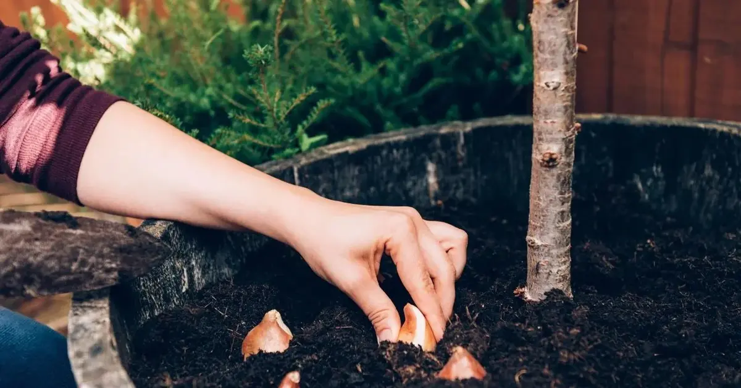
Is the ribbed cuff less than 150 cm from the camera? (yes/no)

Yes

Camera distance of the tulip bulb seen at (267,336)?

It's 88.1 cm away.

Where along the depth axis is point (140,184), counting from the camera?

Maybe 94.3 cm.

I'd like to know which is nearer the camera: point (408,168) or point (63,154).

Point (63,154), by the look of it.

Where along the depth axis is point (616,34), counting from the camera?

I'd say 127.0 cm.

